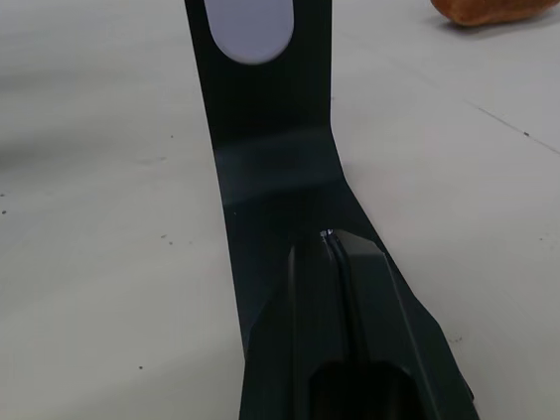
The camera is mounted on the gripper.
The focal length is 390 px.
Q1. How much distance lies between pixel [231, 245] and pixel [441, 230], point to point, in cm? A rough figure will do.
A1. approx. 7 cm

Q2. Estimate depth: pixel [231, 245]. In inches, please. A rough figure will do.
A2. approx. 5 in

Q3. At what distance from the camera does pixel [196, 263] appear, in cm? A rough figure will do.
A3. approx. 13 cm

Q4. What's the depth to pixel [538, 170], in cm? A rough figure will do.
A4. approx. 16 cm

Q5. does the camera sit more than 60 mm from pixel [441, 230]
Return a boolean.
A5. true

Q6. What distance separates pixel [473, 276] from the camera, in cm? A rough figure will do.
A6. approx. 12 cm

